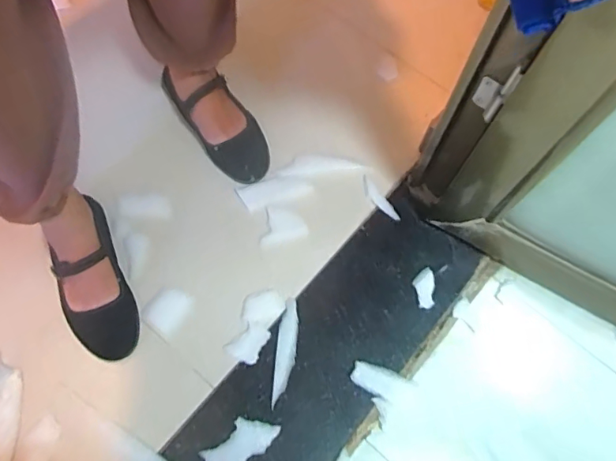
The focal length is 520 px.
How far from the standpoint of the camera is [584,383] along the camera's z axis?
2.371ft

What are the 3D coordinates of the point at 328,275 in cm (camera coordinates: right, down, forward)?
(2.9, 6.6, 76.1)

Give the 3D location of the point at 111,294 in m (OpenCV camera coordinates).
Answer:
(-0.266, 0.086, 0.705)

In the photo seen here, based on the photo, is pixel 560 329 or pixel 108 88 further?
pixel 108 88

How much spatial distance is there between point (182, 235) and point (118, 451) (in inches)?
11.79

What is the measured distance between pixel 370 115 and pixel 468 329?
1.244 ft

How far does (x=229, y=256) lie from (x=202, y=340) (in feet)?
0.41

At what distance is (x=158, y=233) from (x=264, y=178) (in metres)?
0.18

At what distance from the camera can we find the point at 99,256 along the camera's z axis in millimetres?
708

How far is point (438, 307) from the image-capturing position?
0.74 metres

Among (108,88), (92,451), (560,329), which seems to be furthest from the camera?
(108,88)

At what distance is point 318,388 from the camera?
0.70 m

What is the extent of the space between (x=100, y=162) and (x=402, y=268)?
0.48 m

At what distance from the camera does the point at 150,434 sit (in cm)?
67.4

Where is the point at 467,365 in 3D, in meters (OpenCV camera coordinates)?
(0.223, 0.188, 0.727)

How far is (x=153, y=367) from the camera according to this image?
708 mm

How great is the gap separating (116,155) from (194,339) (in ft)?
1.01

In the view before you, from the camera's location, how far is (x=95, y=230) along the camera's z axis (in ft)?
2.33

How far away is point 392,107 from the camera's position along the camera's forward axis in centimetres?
87.6

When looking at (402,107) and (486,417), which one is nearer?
(486,417)

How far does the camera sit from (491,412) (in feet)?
2.33

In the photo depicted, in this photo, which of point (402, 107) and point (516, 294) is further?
point (402, 107)

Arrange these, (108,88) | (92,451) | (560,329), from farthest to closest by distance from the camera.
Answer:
(108,88) → (560,329) → (92,451)
